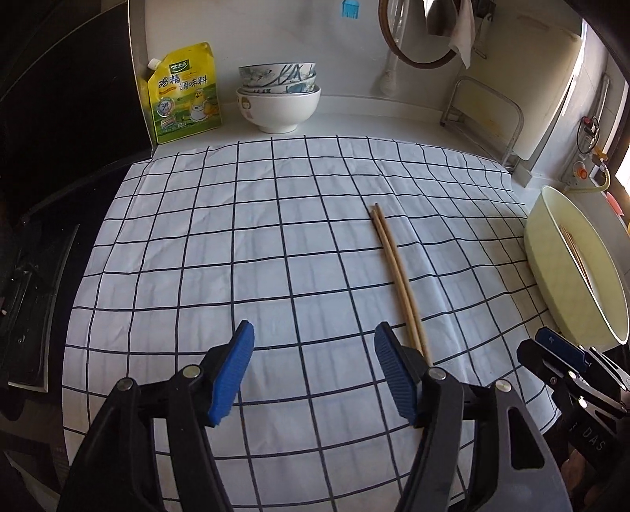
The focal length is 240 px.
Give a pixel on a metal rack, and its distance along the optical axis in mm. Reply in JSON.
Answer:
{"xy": [488, 118], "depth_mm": 356}

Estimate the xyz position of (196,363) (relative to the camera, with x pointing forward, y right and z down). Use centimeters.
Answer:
(14.8, -8.5, 7.2)

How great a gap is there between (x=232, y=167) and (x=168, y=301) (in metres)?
0.185

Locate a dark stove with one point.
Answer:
[35, 275]

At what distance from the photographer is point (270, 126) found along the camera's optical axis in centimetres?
32.8

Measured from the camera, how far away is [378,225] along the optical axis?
236mm

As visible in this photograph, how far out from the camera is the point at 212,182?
259 mm

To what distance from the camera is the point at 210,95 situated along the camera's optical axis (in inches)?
12.38

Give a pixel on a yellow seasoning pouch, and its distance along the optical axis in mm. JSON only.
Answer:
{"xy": [182, 93], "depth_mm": 292}

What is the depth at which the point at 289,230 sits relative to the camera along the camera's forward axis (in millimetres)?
226

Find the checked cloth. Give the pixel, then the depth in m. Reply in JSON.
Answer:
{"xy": [251, 244], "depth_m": 0.213}

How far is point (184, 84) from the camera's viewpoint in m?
0.284

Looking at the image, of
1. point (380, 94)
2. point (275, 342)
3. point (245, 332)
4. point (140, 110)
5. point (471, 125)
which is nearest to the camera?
point (245, 332)

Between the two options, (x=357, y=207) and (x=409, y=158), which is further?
(x=409, y=158)

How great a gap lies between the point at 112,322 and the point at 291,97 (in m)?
0.340

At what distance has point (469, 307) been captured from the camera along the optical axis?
192mm

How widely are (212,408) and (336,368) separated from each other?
0.357 ft

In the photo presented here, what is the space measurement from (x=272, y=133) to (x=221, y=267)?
0.866 ft

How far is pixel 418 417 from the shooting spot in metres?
0.061

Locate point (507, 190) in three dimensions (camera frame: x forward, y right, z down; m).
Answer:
(0.343, 0.380, -0.145)
